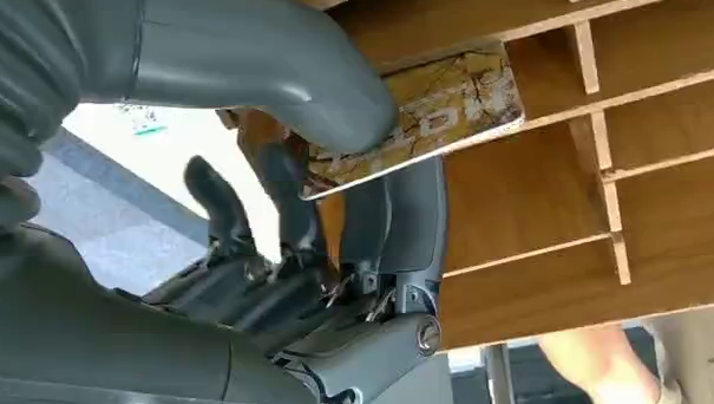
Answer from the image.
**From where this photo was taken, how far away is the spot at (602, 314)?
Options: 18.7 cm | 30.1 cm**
18.7 cm

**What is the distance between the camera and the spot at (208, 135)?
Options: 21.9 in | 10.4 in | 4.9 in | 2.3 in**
10.4 in

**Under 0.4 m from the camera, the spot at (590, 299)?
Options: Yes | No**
Yes

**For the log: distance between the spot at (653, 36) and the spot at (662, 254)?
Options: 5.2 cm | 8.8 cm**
8.8 cm

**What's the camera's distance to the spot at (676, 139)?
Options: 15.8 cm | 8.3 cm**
15.8 cm

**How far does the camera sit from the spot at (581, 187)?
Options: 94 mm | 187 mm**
187 mm

